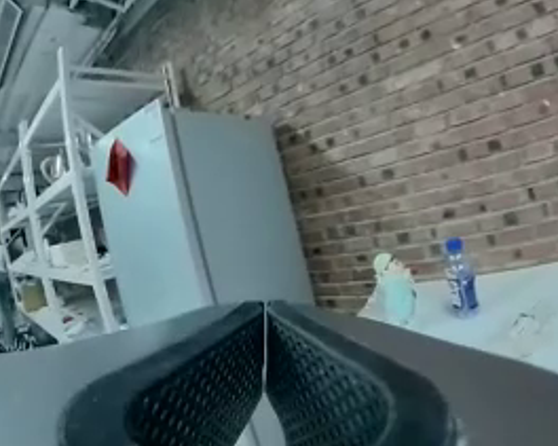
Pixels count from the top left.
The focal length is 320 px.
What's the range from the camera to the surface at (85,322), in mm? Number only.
1807
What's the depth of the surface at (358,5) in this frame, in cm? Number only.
97.3
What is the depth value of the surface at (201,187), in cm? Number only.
92.3
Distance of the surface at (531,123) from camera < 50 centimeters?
no
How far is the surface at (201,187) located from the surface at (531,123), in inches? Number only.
39.5
